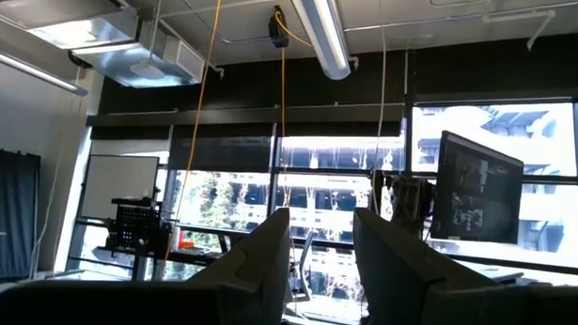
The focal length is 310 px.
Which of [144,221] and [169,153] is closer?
[144,221]

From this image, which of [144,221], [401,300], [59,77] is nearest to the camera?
[401,300]

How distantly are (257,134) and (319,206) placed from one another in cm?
101.7

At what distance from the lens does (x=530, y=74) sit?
263.1 centimetres

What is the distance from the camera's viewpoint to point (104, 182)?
11.569 ft

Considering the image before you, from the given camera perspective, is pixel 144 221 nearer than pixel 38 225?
Yes

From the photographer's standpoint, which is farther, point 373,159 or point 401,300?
point 373,159

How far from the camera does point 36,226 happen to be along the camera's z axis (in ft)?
11.659

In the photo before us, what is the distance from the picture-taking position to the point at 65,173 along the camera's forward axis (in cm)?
359.7

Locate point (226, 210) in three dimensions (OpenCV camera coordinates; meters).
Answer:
(-0.683, 0.533, 3.351)

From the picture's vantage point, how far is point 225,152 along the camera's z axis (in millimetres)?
3417

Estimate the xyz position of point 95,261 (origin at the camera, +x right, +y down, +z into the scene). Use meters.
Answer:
(-2.252, 1.153, 3.513)

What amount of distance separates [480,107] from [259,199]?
92.25 inches

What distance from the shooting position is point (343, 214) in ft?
9.963

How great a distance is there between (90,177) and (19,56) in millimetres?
1422

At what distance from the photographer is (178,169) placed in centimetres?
353.0

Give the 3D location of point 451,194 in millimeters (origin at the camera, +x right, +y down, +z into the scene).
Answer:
(531, 106, 982)

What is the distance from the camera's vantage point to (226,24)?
289.2 centimetres

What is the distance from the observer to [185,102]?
3586 mm

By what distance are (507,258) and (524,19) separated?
2.011 m

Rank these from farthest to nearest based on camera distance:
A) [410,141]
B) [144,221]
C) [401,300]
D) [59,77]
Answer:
[59,77]
[410,141]
[144,221]
[401,300]

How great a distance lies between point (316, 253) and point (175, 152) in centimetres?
197.3

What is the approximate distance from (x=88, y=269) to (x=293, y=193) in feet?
8.449
